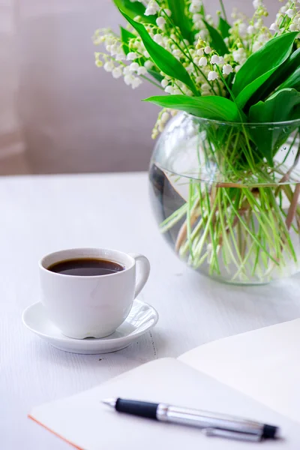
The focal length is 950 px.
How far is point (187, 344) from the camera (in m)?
0.892
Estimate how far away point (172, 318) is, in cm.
95.2
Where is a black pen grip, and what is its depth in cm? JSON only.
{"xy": [136, 408], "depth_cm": 72.8}
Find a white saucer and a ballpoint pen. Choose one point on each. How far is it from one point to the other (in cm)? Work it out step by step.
White saucer: at (92, 345), depth ~ 84.9 cm
Ballpoint pen: at (196, 419), depth ~ 71.7 cm
Difference in the image plane ~ 9.5 cm
Depth difference = 84.9 - 71.7 = 13.2 cm
Distance = sqrt(difference in the image plane**2 + depth difference**2) = sqrt(9.5**2 + 13.2**2) = 16.3 cm
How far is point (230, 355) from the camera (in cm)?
83.3
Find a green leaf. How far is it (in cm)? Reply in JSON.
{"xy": [201, 106], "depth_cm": 93.3}
